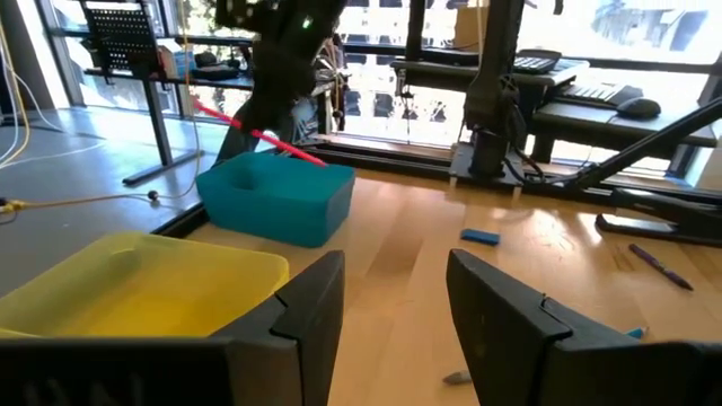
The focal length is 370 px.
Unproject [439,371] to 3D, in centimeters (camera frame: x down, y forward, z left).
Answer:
(13.8, 30.4, -6.3)

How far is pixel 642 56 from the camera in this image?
9.592 ft

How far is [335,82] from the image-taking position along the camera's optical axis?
2.254 m

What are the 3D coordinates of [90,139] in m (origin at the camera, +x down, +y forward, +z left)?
(-0.679, 3.609, 2.732)

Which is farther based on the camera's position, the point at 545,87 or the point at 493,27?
the point at 545,87

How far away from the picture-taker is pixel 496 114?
1.892 ft

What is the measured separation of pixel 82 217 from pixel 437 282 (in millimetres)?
2608

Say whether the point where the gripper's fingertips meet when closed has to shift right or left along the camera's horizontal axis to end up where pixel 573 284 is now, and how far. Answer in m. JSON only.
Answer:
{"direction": "right", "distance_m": 0.228}

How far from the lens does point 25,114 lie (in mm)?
3820

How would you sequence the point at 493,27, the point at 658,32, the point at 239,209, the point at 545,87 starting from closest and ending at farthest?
the point at 239,209 < the point at 493,27 < the point at 545,87 < the point at 658,32

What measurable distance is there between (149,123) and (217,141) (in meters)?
1.154

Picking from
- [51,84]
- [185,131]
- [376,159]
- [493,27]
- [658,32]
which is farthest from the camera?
[51,84]

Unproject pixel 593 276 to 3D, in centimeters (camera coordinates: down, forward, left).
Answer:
(8.2, 42.7, -27.0)

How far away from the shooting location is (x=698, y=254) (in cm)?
47.8

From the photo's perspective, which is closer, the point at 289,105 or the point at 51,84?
the point at 289,105

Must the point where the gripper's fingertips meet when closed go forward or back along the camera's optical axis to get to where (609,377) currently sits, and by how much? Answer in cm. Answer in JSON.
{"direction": "back", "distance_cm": 6.6}

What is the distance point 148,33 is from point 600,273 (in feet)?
7.957

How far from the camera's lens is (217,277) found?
343mm

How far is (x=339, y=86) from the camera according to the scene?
2328 millimetres

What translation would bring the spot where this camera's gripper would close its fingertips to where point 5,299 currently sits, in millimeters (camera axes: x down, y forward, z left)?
(49, 156, 274)

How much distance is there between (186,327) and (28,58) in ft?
17.042

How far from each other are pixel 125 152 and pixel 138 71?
1389mm

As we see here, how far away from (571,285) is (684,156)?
379.5cm

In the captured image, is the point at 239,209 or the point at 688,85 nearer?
the point at 239,209

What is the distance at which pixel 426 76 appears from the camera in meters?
1.053

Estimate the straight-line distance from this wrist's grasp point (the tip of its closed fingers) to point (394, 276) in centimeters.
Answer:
31.1

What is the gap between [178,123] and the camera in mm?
3719
